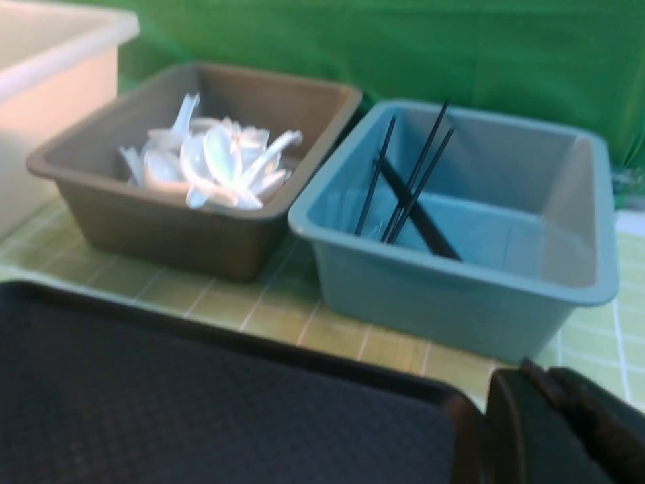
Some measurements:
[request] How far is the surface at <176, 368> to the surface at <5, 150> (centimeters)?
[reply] 25.4
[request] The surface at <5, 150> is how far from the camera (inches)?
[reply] 20.5
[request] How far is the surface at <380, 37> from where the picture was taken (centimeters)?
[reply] 58.7
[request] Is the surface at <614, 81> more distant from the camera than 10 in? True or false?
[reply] true
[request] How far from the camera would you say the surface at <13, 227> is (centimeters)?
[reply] 57.1
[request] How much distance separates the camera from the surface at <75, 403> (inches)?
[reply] 15.8
